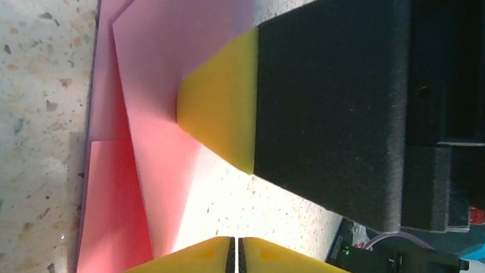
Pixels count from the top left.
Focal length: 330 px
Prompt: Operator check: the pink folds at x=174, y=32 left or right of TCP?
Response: left

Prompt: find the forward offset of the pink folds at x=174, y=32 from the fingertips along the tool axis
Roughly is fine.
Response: 55 mm

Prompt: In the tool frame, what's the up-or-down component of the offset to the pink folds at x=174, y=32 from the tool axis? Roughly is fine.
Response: up by 51 mm

